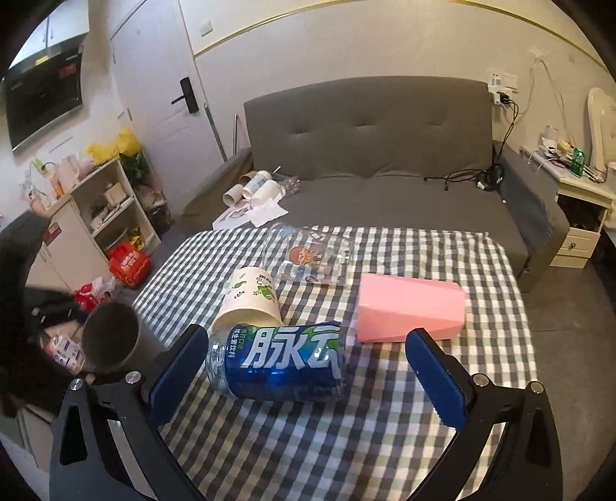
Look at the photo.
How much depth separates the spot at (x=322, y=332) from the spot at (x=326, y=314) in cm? 9.1 cm
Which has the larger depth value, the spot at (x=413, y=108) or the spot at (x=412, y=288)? The spot at (x=413, y=108)
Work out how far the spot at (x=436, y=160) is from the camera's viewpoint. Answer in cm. 83.8 cm
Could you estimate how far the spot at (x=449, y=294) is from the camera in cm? 18.0 cm
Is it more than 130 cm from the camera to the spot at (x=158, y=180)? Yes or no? Yes
